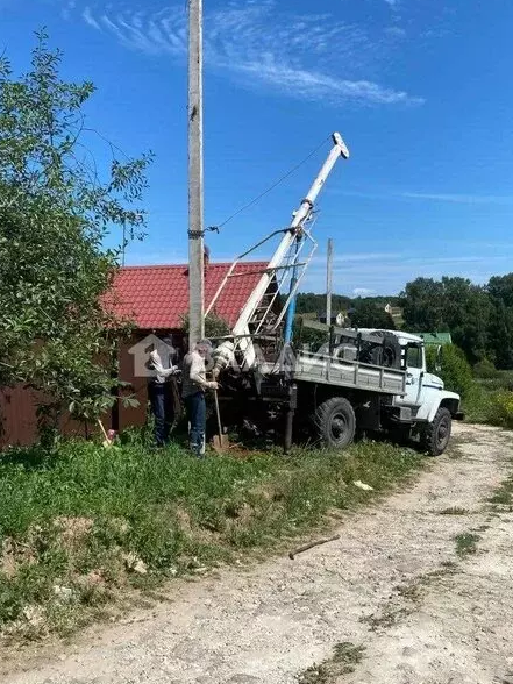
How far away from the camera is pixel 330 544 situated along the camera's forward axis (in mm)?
7320

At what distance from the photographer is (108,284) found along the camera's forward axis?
28.4 feet

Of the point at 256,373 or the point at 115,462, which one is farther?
the point at 256,373

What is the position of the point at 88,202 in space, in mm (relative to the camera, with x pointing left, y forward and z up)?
(1850, 8105, 1533)

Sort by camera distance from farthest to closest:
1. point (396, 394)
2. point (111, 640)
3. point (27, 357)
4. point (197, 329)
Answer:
point (396, 394) → point (197, 329) → point (27, 357) → point (111, 640)

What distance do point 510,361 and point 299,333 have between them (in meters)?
65.4

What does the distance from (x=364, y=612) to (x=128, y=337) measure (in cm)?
516

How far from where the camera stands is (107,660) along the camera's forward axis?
14.5ft

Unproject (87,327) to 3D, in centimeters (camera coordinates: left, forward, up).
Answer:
(182, 789, 16)

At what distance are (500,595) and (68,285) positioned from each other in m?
4.87

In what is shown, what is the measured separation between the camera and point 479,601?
222 inches

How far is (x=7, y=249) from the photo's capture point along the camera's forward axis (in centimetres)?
700

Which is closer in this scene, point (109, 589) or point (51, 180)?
point (109, 589)

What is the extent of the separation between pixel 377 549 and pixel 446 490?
406 cm

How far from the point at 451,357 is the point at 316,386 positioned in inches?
621

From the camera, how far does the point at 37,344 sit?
704 centimetres

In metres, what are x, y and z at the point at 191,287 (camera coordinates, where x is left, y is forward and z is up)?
(0.87, 9.75, 0.72)

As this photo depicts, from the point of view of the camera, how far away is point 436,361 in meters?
17.3

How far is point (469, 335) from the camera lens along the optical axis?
255ft

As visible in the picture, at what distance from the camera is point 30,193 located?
7.49 m

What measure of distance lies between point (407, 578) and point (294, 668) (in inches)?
85.6

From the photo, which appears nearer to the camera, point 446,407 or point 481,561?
point 481,561

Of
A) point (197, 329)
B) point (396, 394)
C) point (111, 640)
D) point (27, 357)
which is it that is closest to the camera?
point (111, 640)
